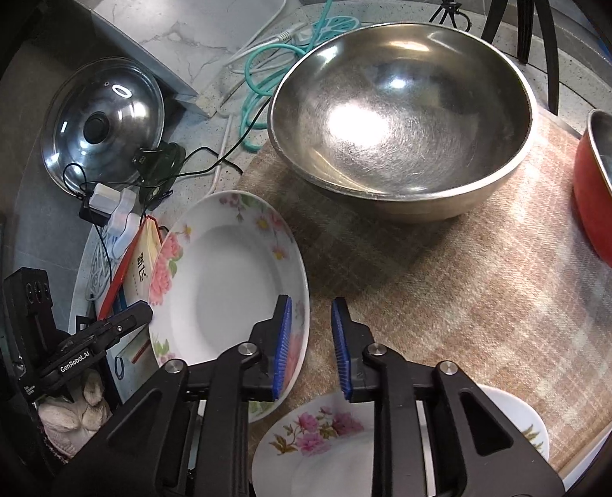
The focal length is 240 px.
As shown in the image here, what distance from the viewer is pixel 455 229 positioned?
4.91 inches

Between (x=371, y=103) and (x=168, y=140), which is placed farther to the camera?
(x=168, y=140)

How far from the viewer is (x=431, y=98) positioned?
4.51 inches

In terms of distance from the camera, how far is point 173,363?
6.7cm

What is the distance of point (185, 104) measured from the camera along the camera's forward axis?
14.63 inches

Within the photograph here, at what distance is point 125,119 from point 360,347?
1.796 ft

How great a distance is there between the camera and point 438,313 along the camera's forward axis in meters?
0.119

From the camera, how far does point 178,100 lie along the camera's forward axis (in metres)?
0.370

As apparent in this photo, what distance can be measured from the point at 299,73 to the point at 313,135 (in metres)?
0.047

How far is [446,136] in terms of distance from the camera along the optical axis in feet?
0.369

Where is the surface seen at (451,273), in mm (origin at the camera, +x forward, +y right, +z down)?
(120, 84, 15)

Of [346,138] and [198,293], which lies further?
[198,293]

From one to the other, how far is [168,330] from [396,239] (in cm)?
21.0

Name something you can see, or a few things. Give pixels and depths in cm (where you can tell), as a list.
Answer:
- checked mat (462, 299): 11.3 cm
- pot lid (100, 117)
- red bowl (594, 190)
- smaller floral plate (307, 431): 11.1 cm
- big steel bowl (400, 124): 12.9 cm

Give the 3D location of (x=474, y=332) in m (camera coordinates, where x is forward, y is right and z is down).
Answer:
(0.105, 0.095, 0.048)

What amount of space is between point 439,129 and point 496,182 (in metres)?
0.074

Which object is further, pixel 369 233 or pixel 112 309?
pixel 112 309

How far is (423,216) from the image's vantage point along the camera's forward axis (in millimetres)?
87
